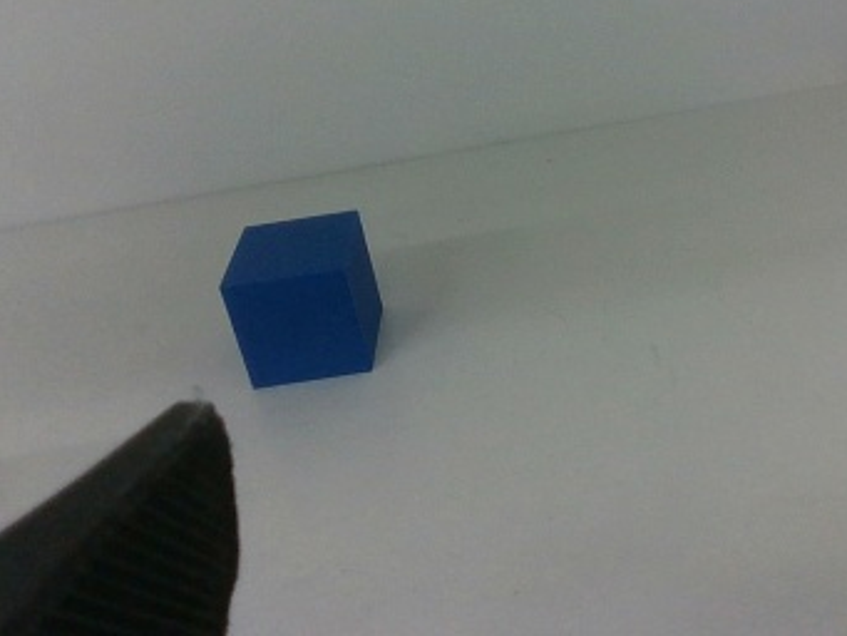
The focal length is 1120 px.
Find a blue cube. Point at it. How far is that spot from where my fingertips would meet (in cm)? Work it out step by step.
Where the fingertips would meet: pixel (577, 486), depth ~ 11.9 cm
Blue cube: pixel (301, 296), depth ~ 44.5 cm
Ahead = object depth - fingertip depth = 44.5 - 11.9 = 32.6 cm
Right of the fingertips ~ -9.1 cm
Down from the fingertips ~ 1.2 cm
Distance = sqrt(ahead**2 + right**2 + down**2) = sqrt(32.6**2 + (-9.1)**2 + 1.2**2) = 33.9 cm
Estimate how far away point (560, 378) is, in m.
0.447
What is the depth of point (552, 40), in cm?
64.5
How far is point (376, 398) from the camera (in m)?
0.450
